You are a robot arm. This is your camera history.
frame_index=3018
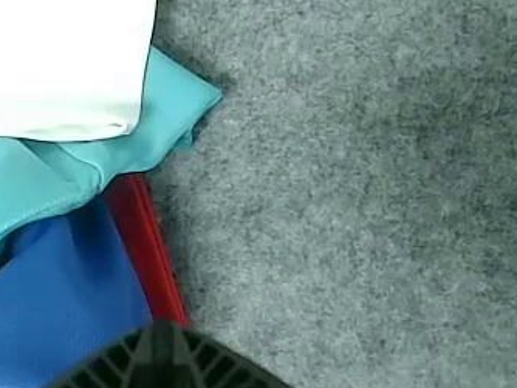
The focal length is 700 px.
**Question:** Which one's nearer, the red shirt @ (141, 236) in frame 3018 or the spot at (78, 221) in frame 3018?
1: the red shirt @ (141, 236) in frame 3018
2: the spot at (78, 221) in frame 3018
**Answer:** 2: the spot at (78, 221) in frame 3018

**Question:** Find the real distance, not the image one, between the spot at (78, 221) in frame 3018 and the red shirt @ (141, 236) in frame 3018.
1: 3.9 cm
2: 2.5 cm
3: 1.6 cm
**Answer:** 1: 3.9 cm

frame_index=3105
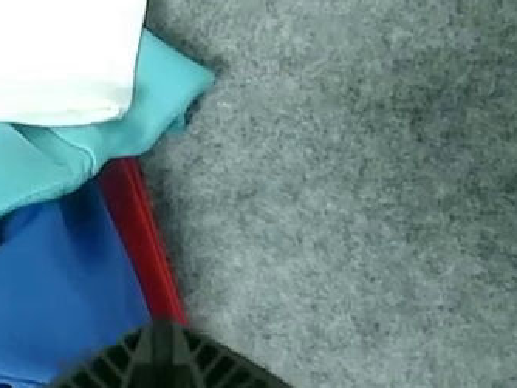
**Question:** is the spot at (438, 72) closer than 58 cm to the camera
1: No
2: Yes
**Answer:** 2: Yes

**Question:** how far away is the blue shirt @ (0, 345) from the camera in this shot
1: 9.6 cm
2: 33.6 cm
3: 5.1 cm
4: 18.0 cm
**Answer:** 4: 18.0 cm

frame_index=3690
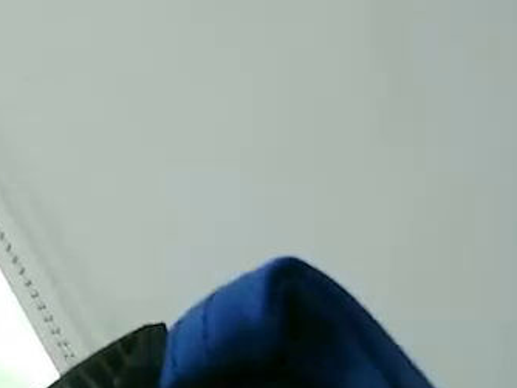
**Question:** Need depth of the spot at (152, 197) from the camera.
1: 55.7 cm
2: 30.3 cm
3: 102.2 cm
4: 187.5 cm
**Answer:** 1: 55.7 cm

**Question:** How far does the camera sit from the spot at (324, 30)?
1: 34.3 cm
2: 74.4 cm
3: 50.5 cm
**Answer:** 3: 50.5 cm

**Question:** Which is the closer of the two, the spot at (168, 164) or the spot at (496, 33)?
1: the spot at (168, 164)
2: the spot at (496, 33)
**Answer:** 2: the spot at (496, 33)

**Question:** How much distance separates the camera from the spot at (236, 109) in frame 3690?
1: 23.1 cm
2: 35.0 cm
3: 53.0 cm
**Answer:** 3: 53.0 cm

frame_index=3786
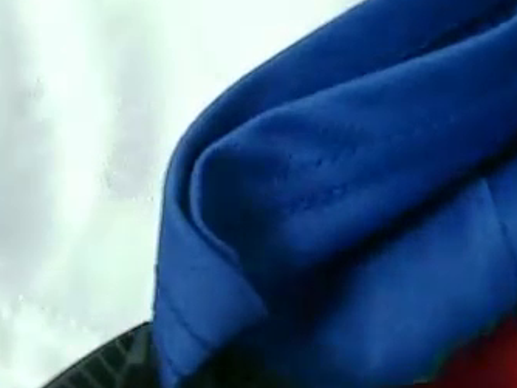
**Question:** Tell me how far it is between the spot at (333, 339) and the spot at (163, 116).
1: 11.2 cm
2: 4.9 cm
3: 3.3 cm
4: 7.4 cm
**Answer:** 4: 7.4 cm

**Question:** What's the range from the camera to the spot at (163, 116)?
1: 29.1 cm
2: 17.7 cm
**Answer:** 2: 17.7 cm

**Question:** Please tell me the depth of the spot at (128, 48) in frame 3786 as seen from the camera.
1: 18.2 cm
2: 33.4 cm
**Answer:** 1: 18.2 cm

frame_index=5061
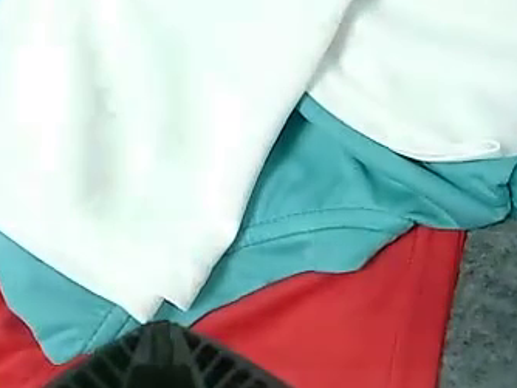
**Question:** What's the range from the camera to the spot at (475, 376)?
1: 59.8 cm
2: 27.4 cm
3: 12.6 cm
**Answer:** 2: 27.4 cm

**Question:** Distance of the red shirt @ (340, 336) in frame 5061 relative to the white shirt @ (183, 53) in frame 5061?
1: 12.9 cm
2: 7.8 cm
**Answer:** 1: 12.9 cm

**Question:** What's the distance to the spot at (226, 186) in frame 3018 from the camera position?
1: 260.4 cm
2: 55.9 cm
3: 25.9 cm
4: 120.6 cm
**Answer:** 3: 25.9 cm

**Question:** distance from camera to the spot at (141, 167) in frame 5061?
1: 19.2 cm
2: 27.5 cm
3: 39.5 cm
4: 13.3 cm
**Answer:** 2: 27.5 cm

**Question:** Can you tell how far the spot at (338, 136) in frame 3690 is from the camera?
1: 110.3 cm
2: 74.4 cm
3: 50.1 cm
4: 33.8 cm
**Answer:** 3: 50.1 cm

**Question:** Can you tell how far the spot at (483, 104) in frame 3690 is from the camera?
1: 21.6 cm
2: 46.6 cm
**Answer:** 2: 46.6 cm

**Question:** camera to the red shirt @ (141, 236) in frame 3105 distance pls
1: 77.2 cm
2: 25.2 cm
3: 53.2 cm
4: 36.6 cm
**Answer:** 2: 25.2 cm

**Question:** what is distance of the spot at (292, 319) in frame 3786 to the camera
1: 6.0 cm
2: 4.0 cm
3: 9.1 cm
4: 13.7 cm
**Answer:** 4: 13.7 cm

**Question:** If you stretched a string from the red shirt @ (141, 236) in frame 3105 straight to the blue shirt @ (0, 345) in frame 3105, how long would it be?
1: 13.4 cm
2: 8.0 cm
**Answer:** 2: 8.0 cm

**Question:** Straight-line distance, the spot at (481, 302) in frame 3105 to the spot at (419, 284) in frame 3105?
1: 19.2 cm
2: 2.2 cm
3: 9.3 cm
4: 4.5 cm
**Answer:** 2: 2.2 cm

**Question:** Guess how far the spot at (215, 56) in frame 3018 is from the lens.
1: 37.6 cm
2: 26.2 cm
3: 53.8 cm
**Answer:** 2: 26.2 cm

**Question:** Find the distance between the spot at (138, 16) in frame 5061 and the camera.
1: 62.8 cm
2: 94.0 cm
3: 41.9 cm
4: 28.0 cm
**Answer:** 4: 28.0 cm

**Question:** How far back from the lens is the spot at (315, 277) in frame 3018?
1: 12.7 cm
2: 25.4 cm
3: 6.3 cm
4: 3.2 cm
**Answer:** 2: 25.4 cm

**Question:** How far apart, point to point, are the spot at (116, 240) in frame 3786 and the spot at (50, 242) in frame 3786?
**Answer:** 1.6 cm

